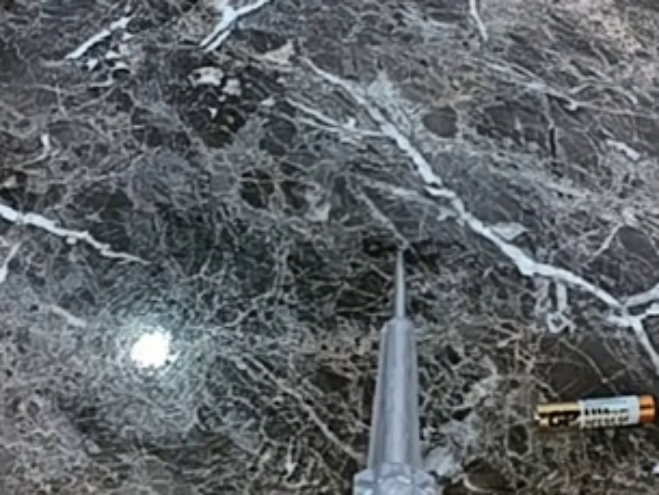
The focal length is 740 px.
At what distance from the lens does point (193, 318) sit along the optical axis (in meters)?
0.279

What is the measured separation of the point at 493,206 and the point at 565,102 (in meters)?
0.067

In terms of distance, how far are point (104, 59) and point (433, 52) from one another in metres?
0.162

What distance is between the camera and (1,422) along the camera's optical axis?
0.861 ft

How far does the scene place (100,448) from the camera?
10.07 inches

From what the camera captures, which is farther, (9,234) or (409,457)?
(9,234)

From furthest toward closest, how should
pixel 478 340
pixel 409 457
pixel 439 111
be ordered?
pixel 439 111 → pixel 478 340 → pixel 409 457

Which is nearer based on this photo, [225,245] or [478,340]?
[478,340]

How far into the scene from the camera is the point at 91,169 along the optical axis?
0.317 m

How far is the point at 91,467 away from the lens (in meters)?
0.253

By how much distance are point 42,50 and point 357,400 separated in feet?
0.799

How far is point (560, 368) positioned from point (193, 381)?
5.25 inches

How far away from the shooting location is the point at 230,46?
346 millimetres

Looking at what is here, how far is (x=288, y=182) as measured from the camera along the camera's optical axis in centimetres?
30.6

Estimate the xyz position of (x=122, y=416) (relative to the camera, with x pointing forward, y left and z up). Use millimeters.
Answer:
(262, 76, -62)

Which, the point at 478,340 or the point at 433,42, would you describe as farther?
the point at 433,42

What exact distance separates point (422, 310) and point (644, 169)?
4.59 inches

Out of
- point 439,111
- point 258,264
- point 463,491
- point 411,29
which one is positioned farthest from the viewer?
point 411,29

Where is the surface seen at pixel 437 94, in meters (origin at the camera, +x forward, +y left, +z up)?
(0.323, -0.048, 0.068)

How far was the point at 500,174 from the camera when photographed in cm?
30.0

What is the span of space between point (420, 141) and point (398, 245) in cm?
5.1

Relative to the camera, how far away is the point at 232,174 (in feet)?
1.018

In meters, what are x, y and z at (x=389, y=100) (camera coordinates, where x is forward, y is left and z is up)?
(0.323, -0.027, 0.065)
